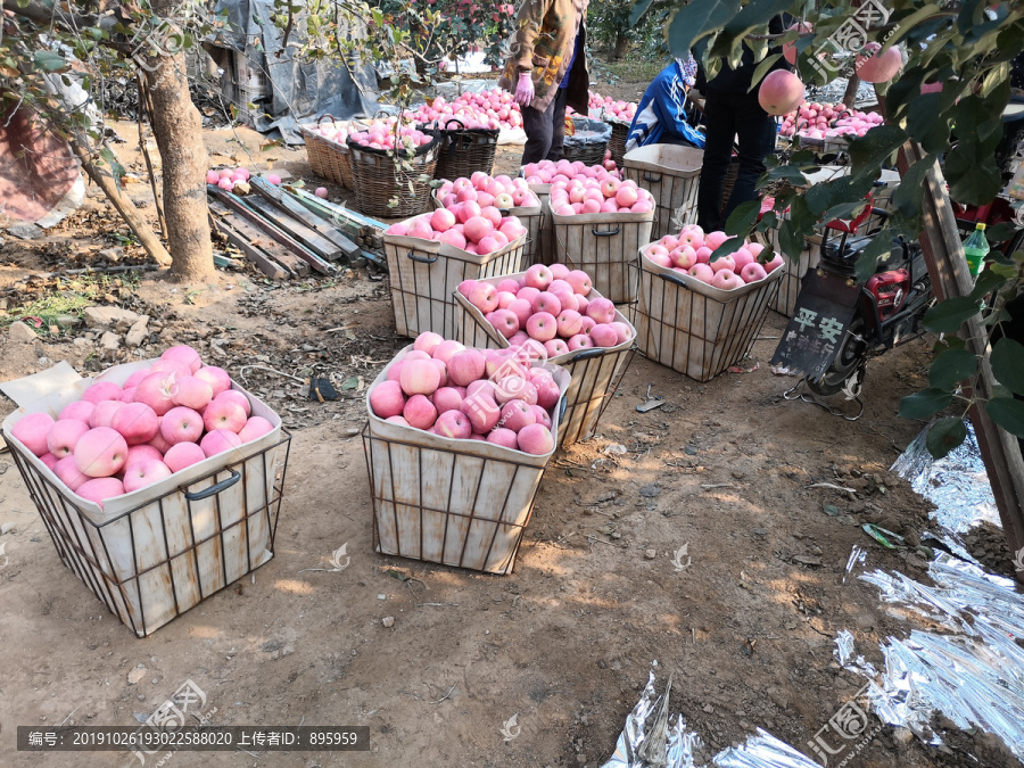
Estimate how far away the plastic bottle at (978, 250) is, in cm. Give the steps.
Endpoints: (982, 222), (973, 279)
Actual size ≈ 25.7 cm
Size in pixels = √((982 - 973)² + (279 - 222)²) = 58 px
Focal length ≈ 660 px
Distance = focal length · actual size / size in pixels = 660 · 25.7 / 58 = 292.4 cm
